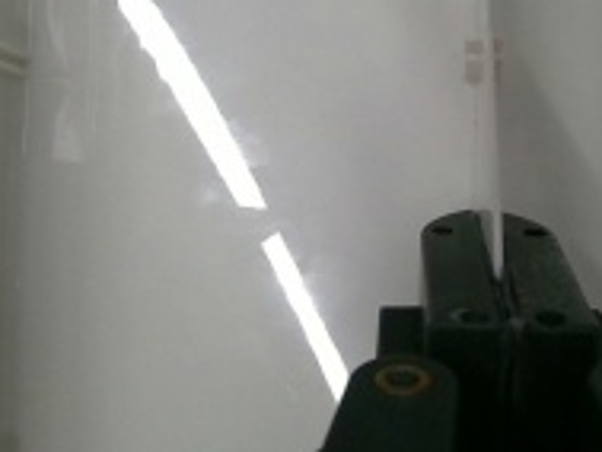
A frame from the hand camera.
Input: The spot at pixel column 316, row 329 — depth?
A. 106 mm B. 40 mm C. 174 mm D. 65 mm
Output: C. 174 mm
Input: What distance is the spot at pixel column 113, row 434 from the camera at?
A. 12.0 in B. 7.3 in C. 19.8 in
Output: B. 7.3 in
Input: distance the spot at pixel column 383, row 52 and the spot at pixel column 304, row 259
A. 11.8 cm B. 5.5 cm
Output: B. 5.5 cm
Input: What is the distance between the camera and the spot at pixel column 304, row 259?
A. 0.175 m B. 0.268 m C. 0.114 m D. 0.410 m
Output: A. 0.175 m
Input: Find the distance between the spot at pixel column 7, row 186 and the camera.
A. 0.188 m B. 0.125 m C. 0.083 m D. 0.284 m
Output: A. 0.188 m
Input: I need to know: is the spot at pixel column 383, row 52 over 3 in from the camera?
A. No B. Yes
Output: B. Yes
